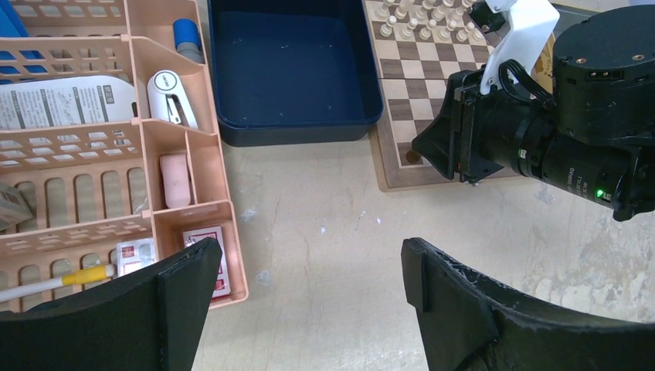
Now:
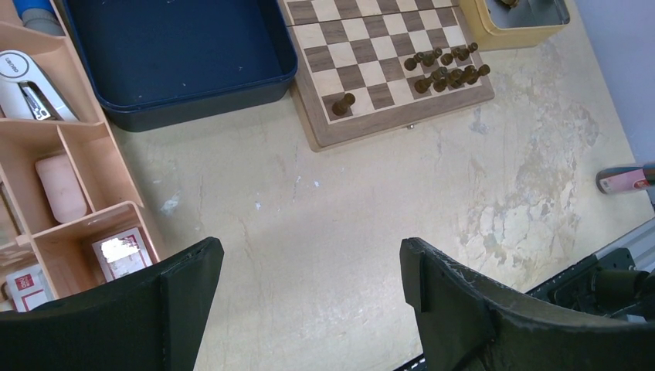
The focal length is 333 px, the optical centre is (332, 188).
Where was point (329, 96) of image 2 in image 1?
[404, 143]
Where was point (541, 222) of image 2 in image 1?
[605, 309]
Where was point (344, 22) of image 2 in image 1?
[427, 82]
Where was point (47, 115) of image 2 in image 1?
[179, 121]
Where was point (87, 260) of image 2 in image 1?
[174, 245]
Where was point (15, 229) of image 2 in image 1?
[130, 208]
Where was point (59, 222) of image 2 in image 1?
[167, 207]
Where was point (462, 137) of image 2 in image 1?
[526, 203]
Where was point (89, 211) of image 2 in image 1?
[192, 202]
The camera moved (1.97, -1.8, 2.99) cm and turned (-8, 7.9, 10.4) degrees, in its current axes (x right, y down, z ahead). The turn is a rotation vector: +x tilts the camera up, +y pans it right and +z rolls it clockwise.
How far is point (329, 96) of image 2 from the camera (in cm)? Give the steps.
Same point in image 1: (404, 143)
Lens distortion: small
Without the rotation = (404, 143) rotated by (8, -7.9, -10.4) degrees = (345, 87)
Shift in x = 345 - 329 = 16 px
Pixels from centre = 345 - 332 = 13 px
Depth = (focal length * move right - pixels from centre * move ahead) / shift = (333 * 1.97 - 13 * 2.99) / 16 = (656.01 - 38.87) / 16 = 617.14 / 16 = 38.6 cm
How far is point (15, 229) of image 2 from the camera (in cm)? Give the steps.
Same point in image 1: (130, 208)
Lens distortion: small
Without the rotation = (130, 208) rotated by (8, -7.9, -10.4) degrees = (66, 205)
Shift in x = 66 - 15 = 51 px
Pixels from centre = 66 - 332 = -266 px
Depth = (focal length * move right - pixels from centre * move ahead) / shift = (333 * 1.97 - (-266) * 2.99) / 51 = (656.01 - (-795.34)) / 51 = 1451.35 / 51 = 28.5 cm
